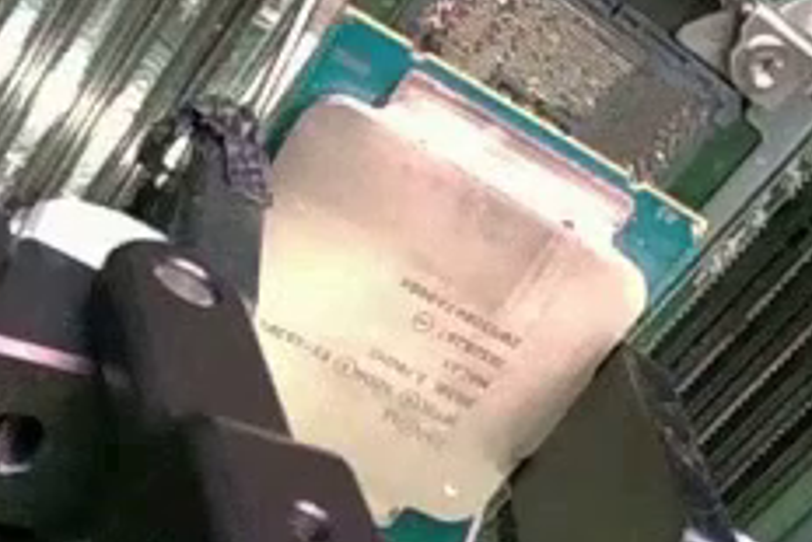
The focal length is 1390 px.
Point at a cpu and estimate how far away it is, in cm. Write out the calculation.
Pixel: (449, 323)
Opposite edges: (273, 198), (578, 390)
Span in pixels = √((578 − 273)² + (390 − 198)²) = 360 px
Physical span ≈ 4.1 cm
Distance from the camera = focal length × physical span ÷ span in pixels = 1390 × 4.1 ÷ 360 = 15.8 cm
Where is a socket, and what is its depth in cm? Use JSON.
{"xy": [582, 26], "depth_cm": 20.9}
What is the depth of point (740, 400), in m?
0.243
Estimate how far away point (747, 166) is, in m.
0.221
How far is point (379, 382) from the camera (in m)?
0.157
